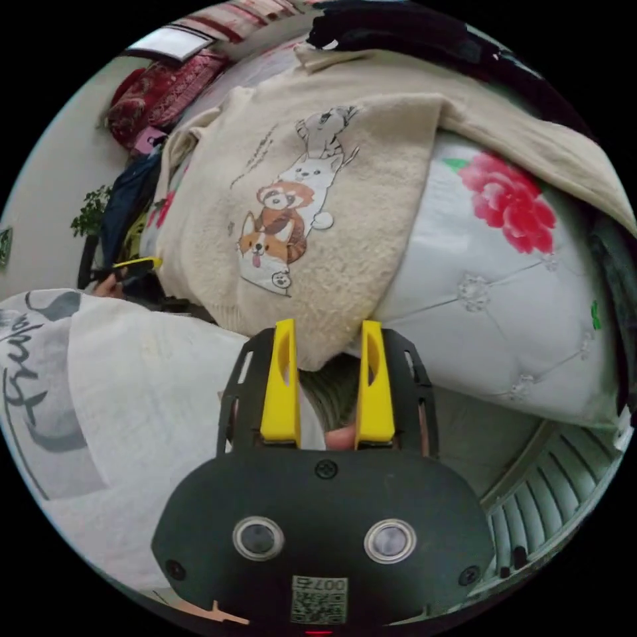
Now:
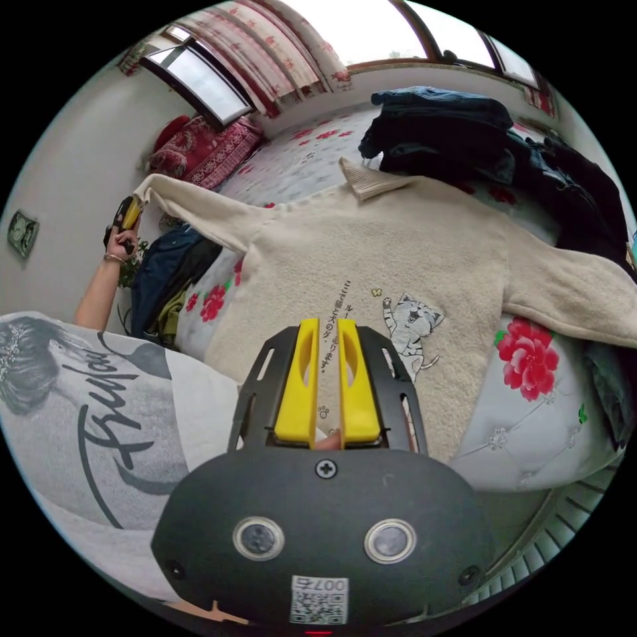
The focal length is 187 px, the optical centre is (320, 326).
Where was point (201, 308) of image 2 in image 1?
[157, 219]
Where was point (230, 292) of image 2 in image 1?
[180, 189]
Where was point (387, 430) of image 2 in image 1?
on the gripper
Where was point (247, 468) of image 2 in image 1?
on the gripper
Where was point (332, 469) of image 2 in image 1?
on the gripper
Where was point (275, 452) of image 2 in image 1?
on the gripper
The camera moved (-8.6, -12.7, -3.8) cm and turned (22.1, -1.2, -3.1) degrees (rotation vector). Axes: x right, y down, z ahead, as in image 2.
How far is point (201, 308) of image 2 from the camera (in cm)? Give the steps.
Same point in image 1: (157, 219)
Lens distortion: too large to triangulate
Depth by eye ≈ 52.9 cm
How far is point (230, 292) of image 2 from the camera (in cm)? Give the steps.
Same point in image 1: (180, 189)
Lens distortion: too large to triangulate
Depth by eye ≈ 47.9 cm
